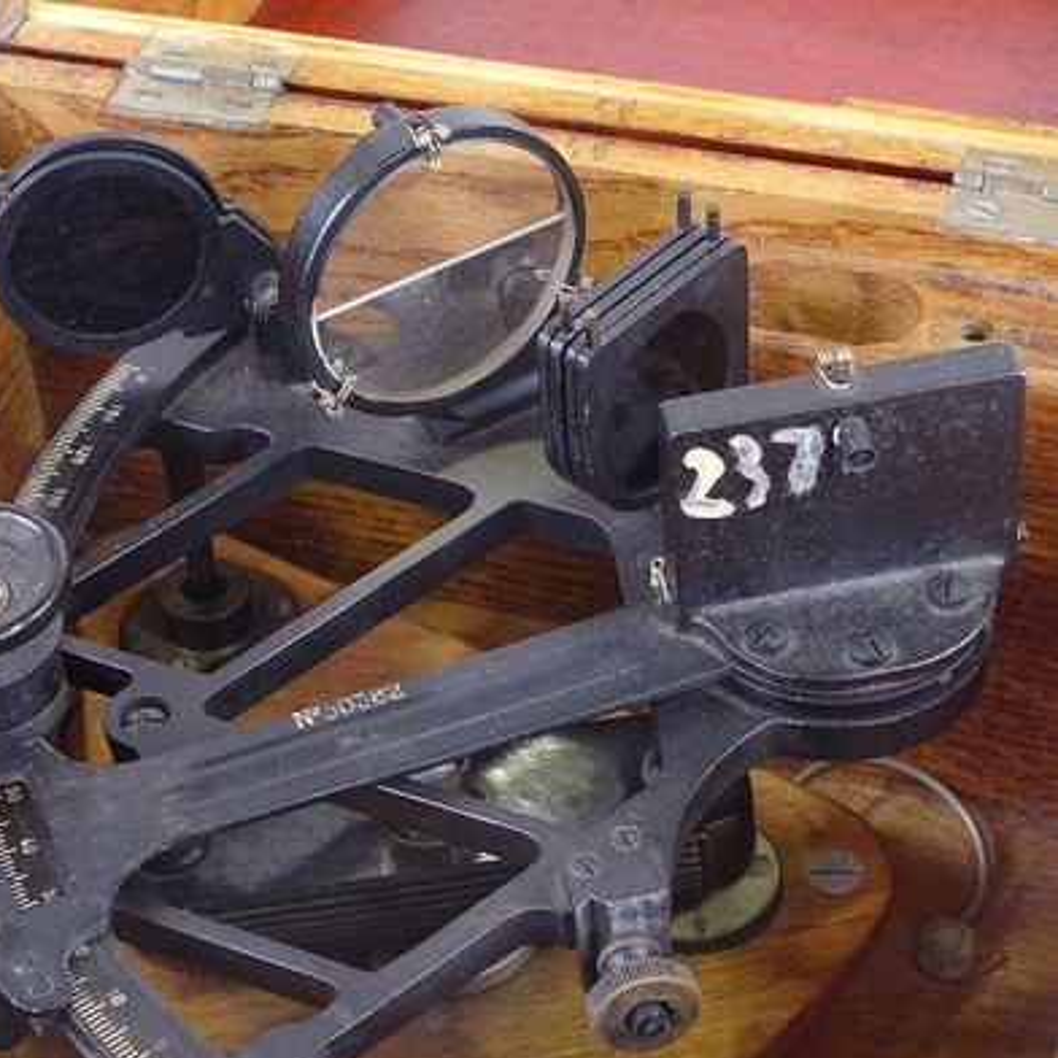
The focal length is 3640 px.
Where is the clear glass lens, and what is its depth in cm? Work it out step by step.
Location: (443, 273)
Endpoints: (336, 384), (549, 165)
Apparent span = √((549 - 336)² + (384 - 165)²) = 305 px
Actual span ≈ 5.5 cm
Distance from the camera = focal length · actual span / apparent span = 3640 · 5.5 / 305 = 65.6 cm
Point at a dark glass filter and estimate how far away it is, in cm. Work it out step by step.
Location: (106, 255)
Endpoints: (9, 271), (201, 241)
Apparent span = √((201 - 9)² + (271 - 241)²) = 194 px
Actual span ≈ 3.5 cm
Distance from the camera = focal length · actual span / apparent span = 3640 · 3.5 / 194 = 65.7 cm
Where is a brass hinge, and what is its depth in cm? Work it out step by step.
Location: (201, 85)
Endpoints: (117, 85), (284, 85)
Apparent span = 284 - 117 = 167 px
Actual span ≈ 3.3 cm
Distance from the camera = focal length · actual span / apparent span = 3640 · 3.3 / 167 = 71.9 cm
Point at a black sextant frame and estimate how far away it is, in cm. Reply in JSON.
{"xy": [697, 630], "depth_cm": 62.3}
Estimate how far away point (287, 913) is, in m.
0.66
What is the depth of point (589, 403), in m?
0.62
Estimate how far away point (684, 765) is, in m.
0.61
